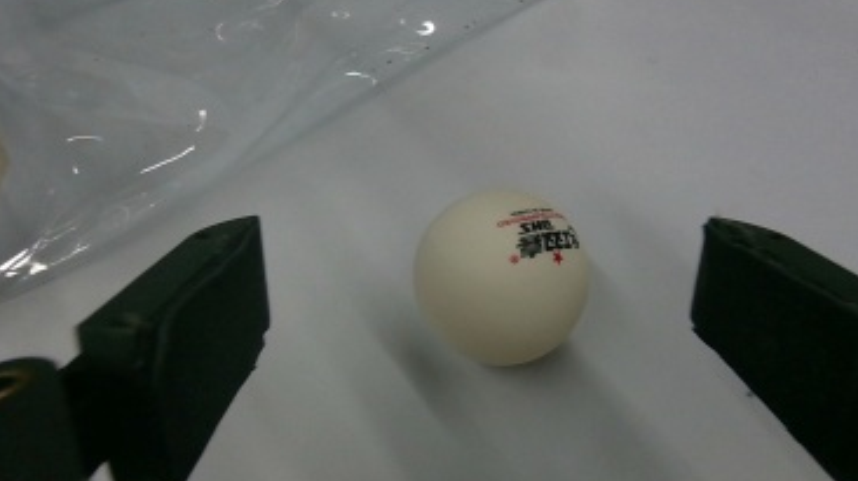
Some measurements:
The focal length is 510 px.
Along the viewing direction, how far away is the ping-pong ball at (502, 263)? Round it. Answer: It's about 10 cm away.
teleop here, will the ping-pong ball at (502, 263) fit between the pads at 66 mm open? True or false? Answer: true
